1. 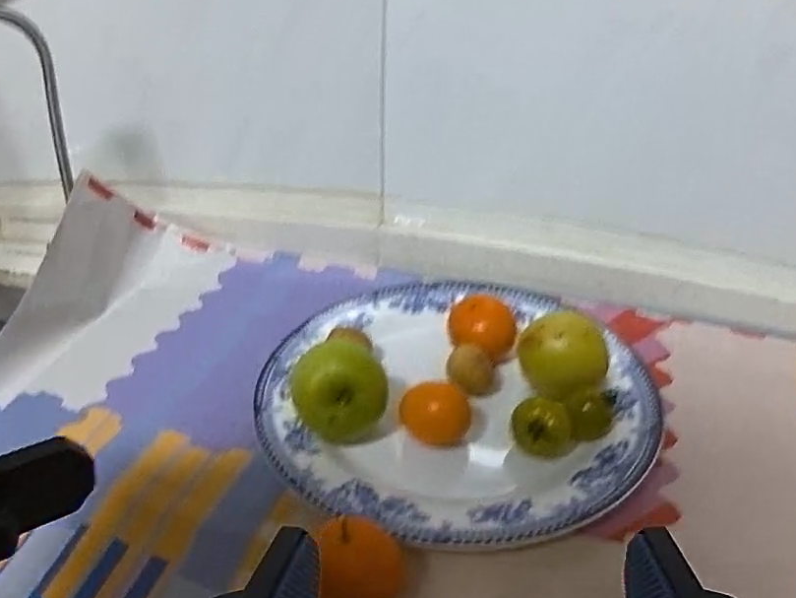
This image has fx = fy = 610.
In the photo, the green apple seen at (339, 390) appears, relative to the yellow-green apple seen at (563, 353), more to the left.
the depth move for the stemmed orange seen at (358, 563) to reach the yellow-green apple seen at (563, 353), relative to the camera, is farther
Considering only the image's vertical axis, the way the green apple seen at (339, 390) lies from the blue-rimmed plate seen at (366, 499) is up.
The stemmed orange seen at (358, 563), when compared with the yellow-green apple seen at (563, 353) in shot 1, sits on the left.
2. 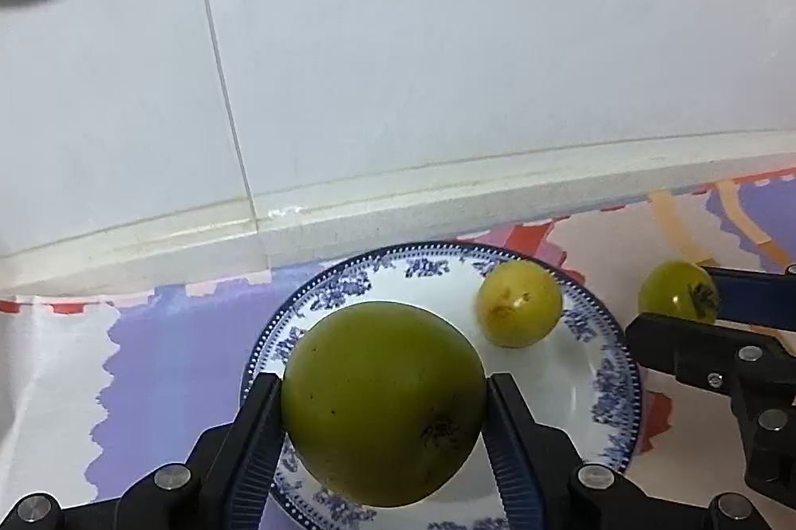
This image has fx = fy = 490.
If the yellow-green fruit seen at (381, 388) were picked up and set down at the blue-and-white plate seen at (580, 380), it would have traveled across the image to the right.
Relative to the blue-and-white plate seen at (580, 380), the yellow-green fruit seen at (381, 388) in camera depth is closer.
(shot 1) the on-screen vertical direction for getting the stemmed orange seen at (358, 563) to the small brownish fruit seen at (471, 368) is up
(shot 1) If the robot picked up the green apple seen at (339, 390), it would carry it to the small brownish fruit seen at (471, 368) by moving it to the right in the frame.
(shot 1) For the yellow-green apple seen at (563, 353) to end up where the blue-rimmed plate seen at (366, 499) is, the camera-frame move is 9.3 centimetres left, 6.5 centimetres down and 5.2 centimetres back.
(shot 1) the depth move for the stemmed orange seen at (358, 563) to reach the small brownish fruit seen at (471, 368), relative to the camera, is farther
